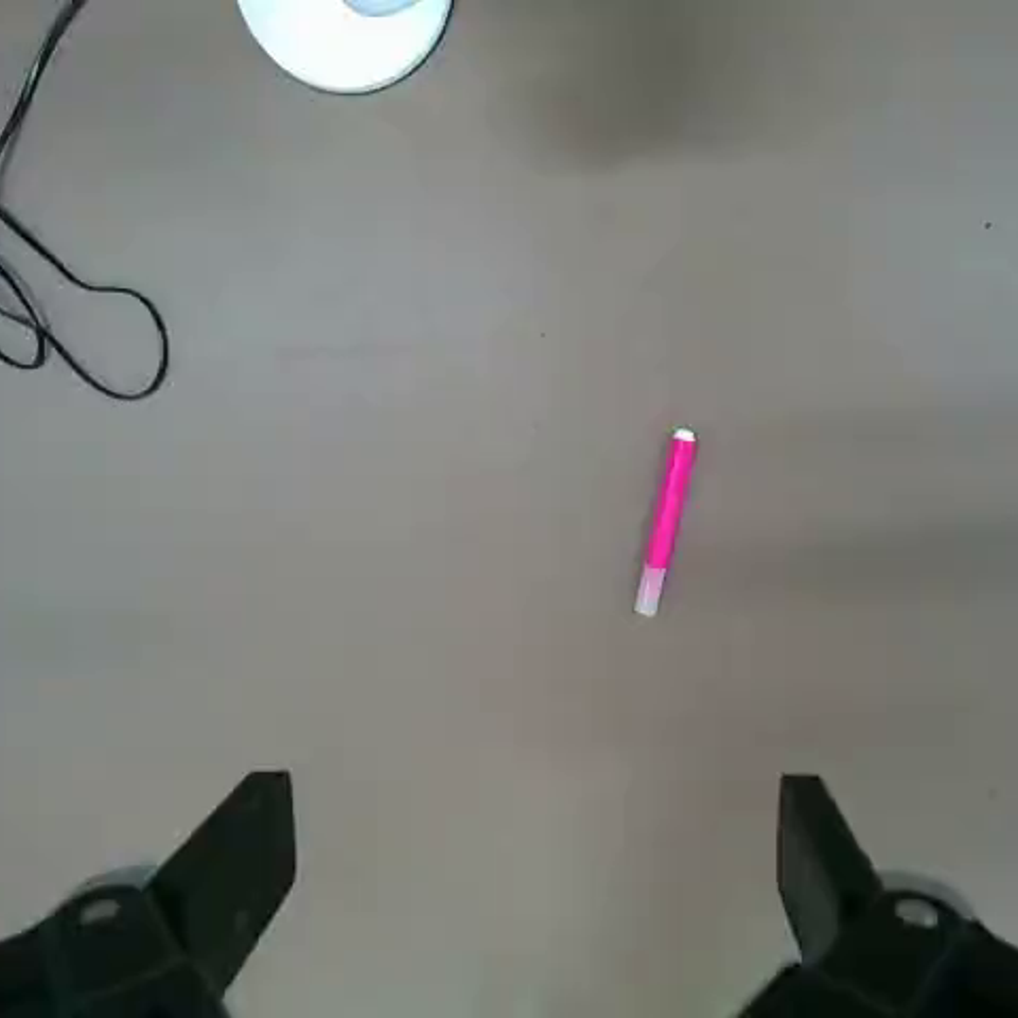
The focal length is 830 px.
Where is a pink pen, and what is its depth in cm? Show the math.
Location: (681, 440)
Endpoints: (646, 616), (687, 429)
Size in pixels = √((687 − 646)² + (616 − 429)²) = 191 px
Real size ≈ 13.3 cm
Depth = focal length × real size / size in pixels = 830 × 13.3 / 191 = 57.8 cm
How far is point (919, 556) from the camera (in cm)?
57.4
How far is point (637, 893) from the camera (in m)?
0.632
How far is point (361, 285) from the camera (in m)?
0.556
